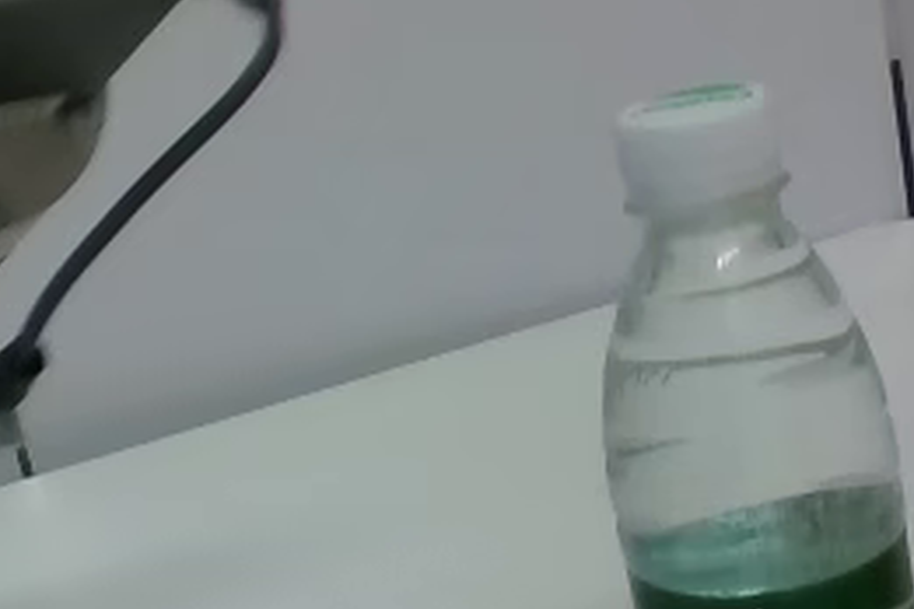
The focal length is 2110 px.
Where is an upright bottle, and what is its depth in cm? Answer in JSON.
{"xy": [772, 561], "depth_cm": 42.8}
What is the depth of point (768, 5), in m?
0.888
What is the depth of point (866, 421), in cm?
42.8
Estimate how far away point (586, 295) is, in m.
0.912
